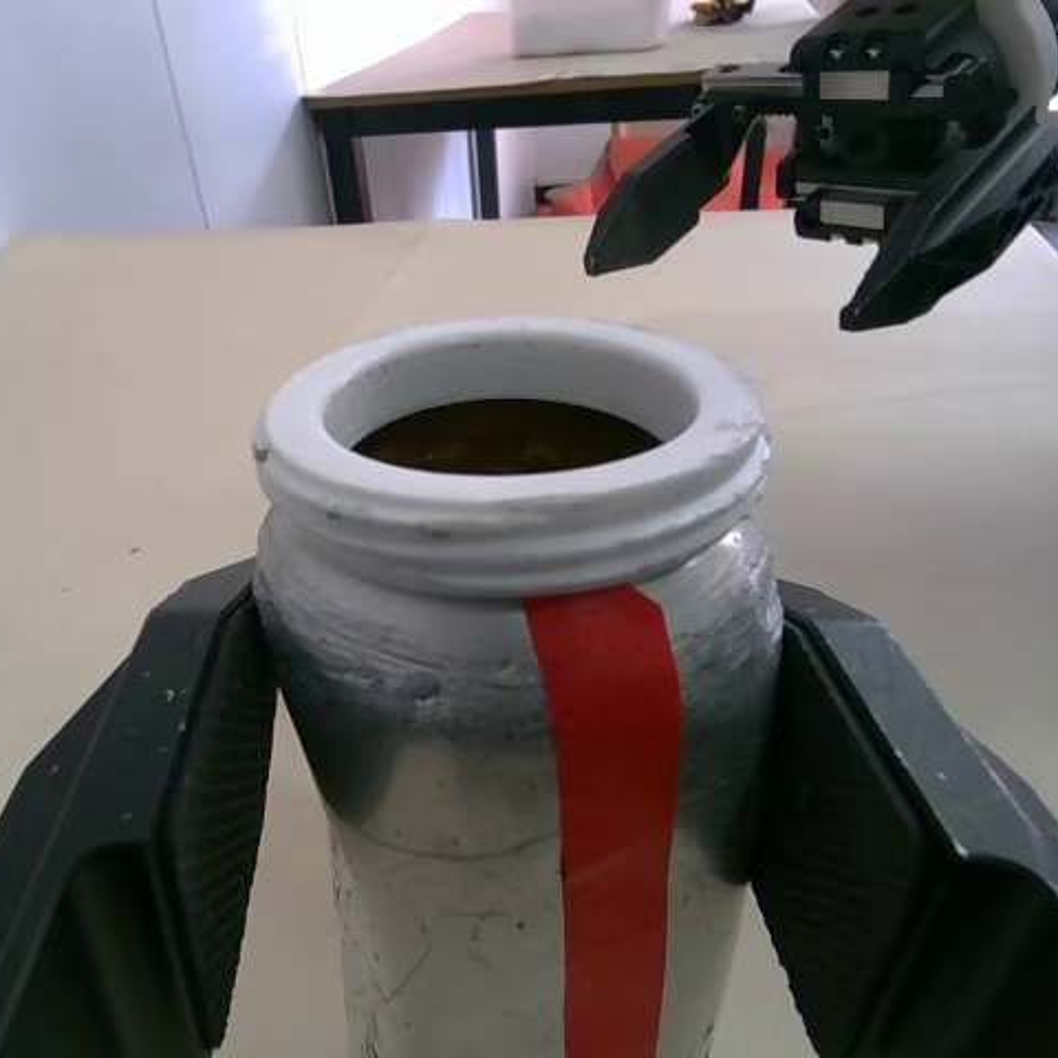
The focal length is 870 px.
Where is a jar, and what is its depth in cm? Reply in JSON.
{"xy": [516, 600], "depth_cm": 6.4}
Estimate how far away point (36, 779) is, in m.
0.06
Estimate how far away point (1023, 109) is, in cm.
19.9
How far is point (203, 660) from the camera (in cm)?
7.3
